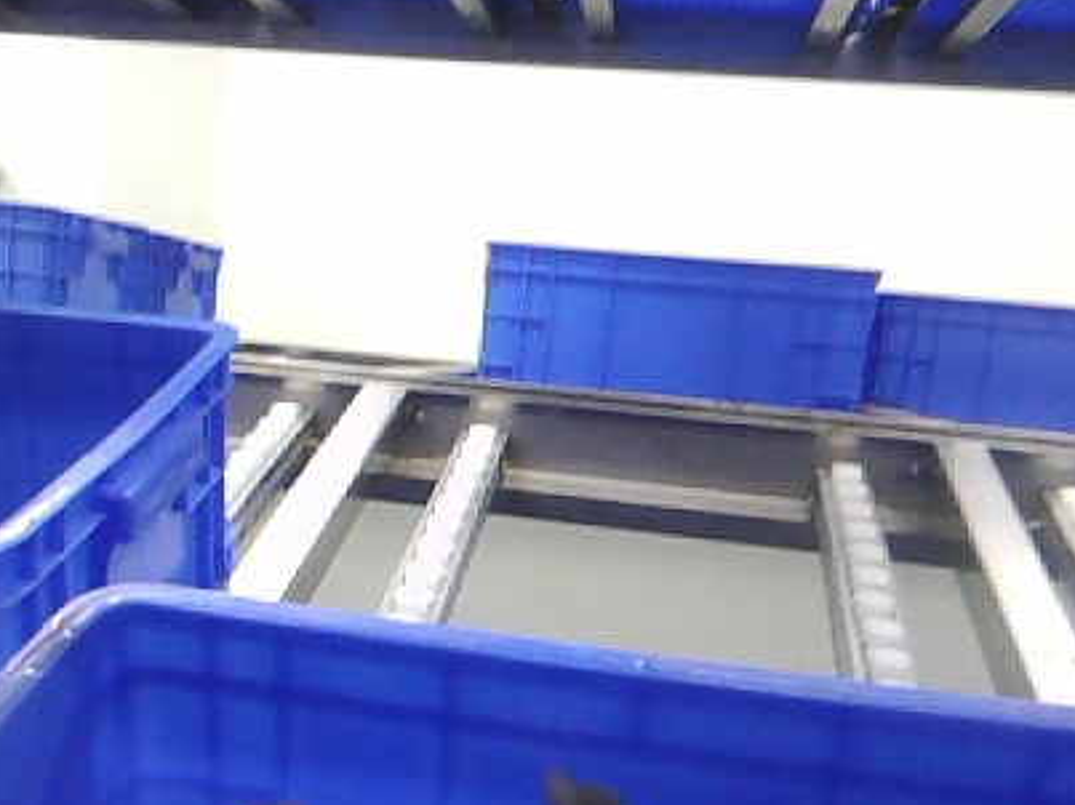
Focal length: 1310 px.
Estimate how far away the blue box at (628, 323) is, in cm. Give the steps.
Actual size ~ 41.4 cm
Endpoints: (487, 312), (865, 342)
Size in the image = sqrt((865 - 487)**2 + (342 - 312)**2) = 379 px
Distance from the camera = focal length * actual size / size in the image = 1310 * 41.4 / 379 = 143.1 cm
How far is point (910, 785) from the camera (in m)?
0.460
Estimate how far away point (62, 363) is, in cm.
83.0
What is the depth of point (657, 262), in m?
1.460
